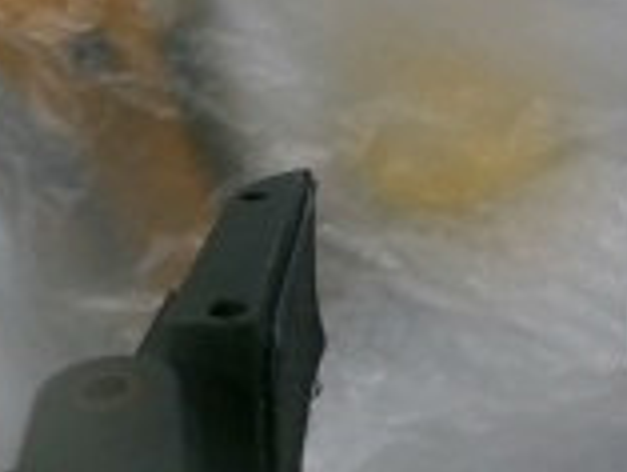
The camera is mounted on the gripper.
- point (257, 246) camera range: 9 centimetres.
- point (269, 414) → point (57, 242) length: 16 centimetres.
- point (165, 134) → point (353, 414) length: 9 centimetres.
- depth at point (165, 134): 20 centimetres.
- camera depth of point (353, 414): 23 centimetres.
- point (57, 242)/point (109, 410) closer to camera: Point (109, 410).
- nearer the camera, point (549, 414) or point (269, 414): Point (269, 414).
- estimated 3D distance, point (257, 246) to point (549, 414): 15 centimetres.
